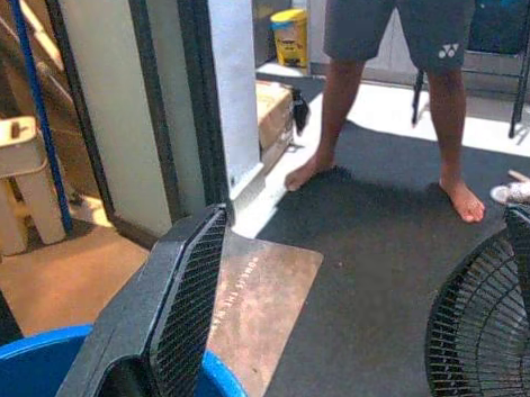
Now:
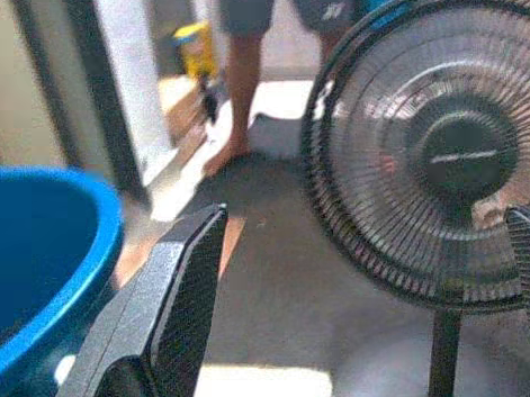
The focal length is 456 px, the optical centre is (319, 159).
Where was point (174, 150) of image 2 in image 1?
[261, 162]
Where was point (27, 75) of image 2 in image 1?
[138, 99]
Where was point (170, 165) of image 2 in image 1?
[255, 179]
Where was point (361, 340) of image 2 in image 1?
out of view
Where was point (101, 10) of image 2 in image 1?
[213, 34]
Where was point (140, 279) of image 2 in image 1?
on the gripper
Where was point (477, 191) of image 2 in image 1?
out of view
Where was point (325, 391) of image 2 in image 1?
out of view
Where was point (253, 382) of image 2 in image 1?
out of view
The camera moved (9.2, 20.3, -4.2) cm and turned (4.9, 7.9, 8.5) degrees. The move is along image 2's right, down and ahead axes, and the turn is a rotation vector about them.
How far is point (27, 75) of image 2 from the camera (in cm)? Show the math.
Same point in image 1: (138, 99)
Lens distortion: small
Corrected for the turn = (138, 99) rotated by (-4.9, -7.9, -8.5) degrees = (57, 169)
Disparity in y = 169 − 75 = 94 px
Pixels from centre = 169 − 159 = 10 px
Depth = (focal length × move down − pixels from centre × move ahead) ÷ disparity = (456 × 20.3 − 10 × (-4.2)) ÷ 94 = (9256.8 − (-42)) ÷ 94 = 9298.8 ÷ 94 = 98.9 cm
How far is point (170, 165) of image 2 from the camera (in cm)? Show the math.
Same point in image 1: (255, 179)
Lens distortion: small
Corrected for the turn = (255, 179) rotated by (-4.9, -7.9, -8.5) degrees = (195, 234)
Disparity in y = 234 − 165 = 69 px
Pixels from centre = 234 − 159 = 75 px
Depth = (focal length × move down − pixels from centre × move ahead) ÷ disparity = (456 × 20.3 − 75 × (-4.2)) ÷ 69 = (9256.8 − (-315)) ÷ 69 = 9571.8 ÷ 69 = 138.7 cm
